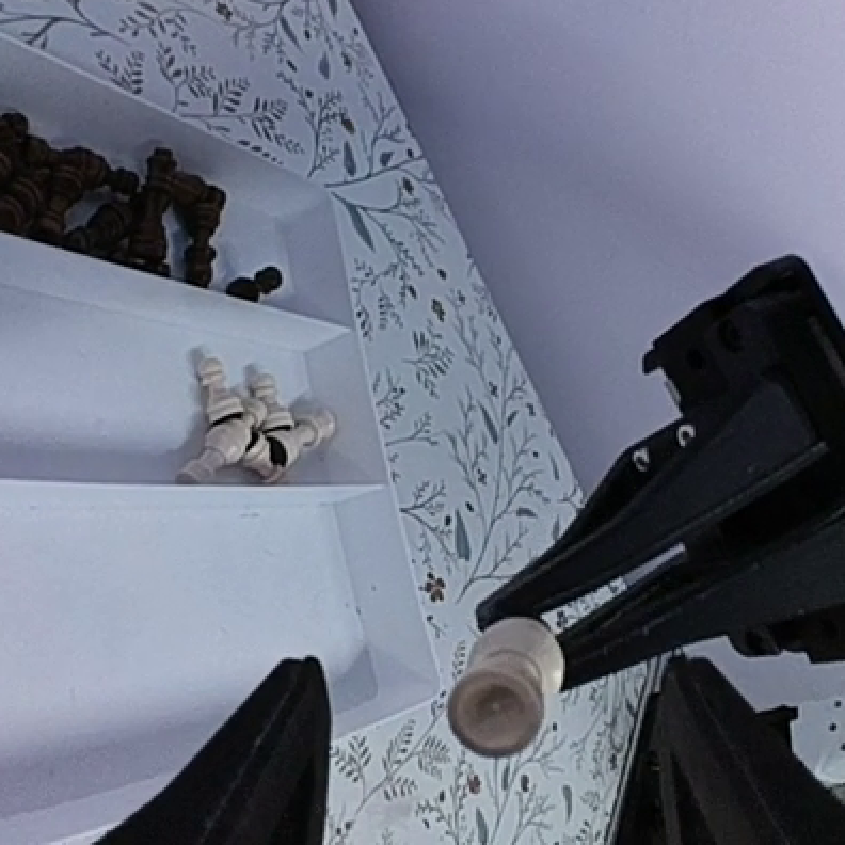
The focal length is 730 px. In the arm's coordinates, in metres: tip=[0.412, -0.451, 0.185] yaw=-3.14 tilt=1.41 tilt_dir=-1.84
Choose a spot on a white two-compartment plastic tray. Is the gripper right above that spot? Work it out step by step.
White two-compartment plastic tray: pixel (45, 617)
Going straight down, the gripper lands at: (495, 693)
Offset right in the picture ~ 0.007 m, ignoring height (the point only appears left of the landing spot because of the viewpoint)
Offset up in the picture ~ 0.042 m
Picture right, in the arm's axes = (cos(yaw), sin(yaw)) = (cos(-3.14), sin(-3.14)) = (-1.000, -0.002)
Picture up, in the arm's axes = (-sin(yaw), cos(yaw)) = (0.002, -1.000)
Move = offset right * picture right + offset up * picture up = 0.007 * (-1.000, -0.002) + 0.042 * (0.002, -1.000) = (-0.007, -0.042) m
New position = tip + move = (0.412, -0.451) + (-0.007, -0.042) = (0.405, -0.493) m
Length of the move = sqrt((-0.007)**2 + (-0.042)**2) = 0.043 m
Lined up (within 0.02 m)? 0.043 >= 0.02, so no
